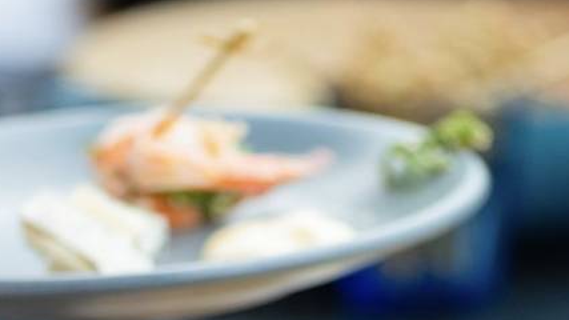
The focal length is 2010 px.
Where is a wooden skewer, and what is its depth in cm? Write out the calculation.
Position in the image: (207, 74)
Endpoints: (153, 135), (253, 20)
Apparent size = √((253 - 153)² + (135 - 20)²) = 152 px
Physical size ≈ 5.7 cm
Distance from the camera = focal length · physical size / apparent size = 2010 · 5.7 / 152 = 75.4 cm
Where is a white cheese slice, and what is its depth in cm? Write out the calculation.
Position in the image: (275, 236)
Endpoints: (203, 248), (352, 228)
Apparent size = √((352 - 203)² + (248 - 228)²) = 150 px
Physical size ≈ 5.3 cm
Distance from the camera = focal length · physical size / apparent size = 2010 · 5.3 / 150 = 71.0 cm
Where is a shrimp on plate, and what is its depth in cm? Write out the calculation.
Position in the image: (191, 166)
Endpoints: (92, 160), (321, 168)
Apparent size = √((321 - 92)² + (168 - 160)²) = 229 px
Physical size ≈ 8.7 cm
Distance from the camera = focal length · physical size / apparent size = 2010 · 8.7 / 229 = 76.4 cm
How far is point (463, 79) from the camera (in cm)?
93.1
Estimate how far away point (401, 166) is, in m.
0.749
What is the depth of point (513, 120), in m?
0.919
